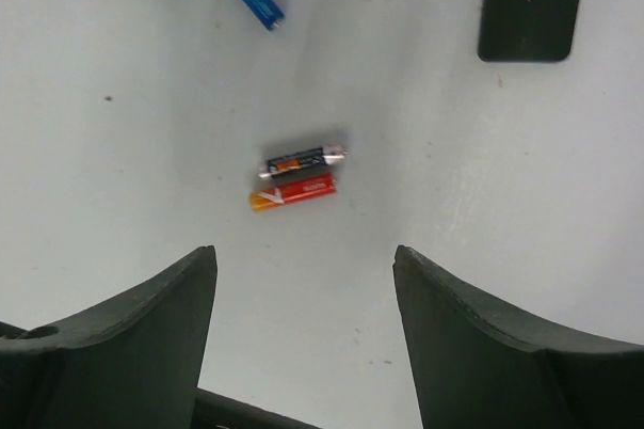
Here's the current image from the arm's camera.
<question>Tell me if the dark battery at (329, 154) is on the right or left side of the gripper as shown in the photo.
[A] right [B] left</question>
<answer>A</answer>
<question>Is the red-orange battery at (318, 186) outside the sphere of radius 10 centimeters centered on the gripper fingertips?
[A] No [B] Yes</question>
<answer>A</answer>
